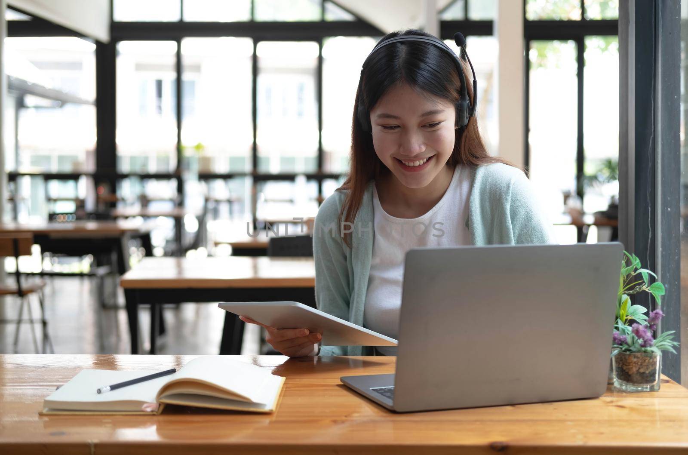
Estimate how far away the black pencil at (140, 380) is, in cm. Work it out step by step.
Edges: (96, 391), (176, 370)
Actual size across the view ≈ 13.1 cm
Size in the image = sqrt((176 - 96)^2 + (391 - 370)^2) = 83 px
Focal length ≈ 680 px
Distance = focal length * actual size / size in the image = 680 * 13.1 / 83 = 107.3 cm
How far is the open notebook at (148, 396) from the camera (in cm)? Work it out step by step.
Edges: (62, 385), (283, 384)
Actual size across the view ≈ 31.8 cm
Size in the image = sqrt((283 - 62)^2 + (385 - 384)^2) = 221 px
Distance = focal length * actual size / size in the image = 680 * 31.8 / 221 = 97.8 cm
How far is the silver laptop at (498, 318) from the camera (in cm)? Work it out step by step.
Edges: (340, 378), (609, 366)
Actual size across the view ≈ 37.1 cm
Size in the image = sqrt((609 - 340)^2 + (378 - 366)^2) = 269 px
Distance = focal length * actual size / size in the image = 680 * 37.1 / 269 = 93.8 cm
